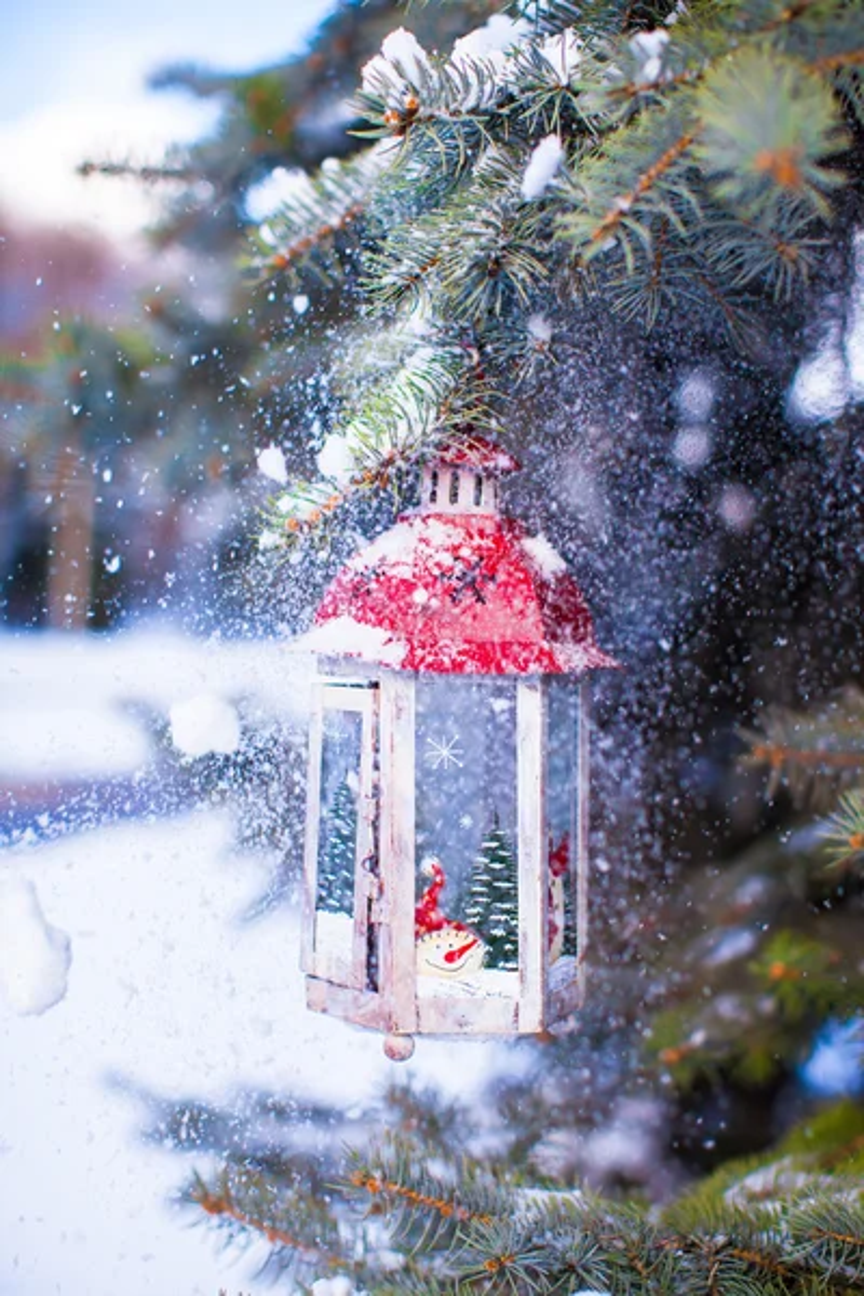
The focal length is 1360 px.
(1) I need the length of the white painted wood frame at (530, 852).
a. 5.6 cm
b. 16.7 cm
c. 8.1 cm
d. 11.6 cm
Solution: b.
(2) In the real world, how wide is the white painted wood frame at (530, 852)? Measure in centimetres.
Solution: 1.2 cm
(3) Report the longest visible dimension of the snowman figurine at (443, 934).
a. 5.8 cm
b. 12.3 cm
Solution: a.
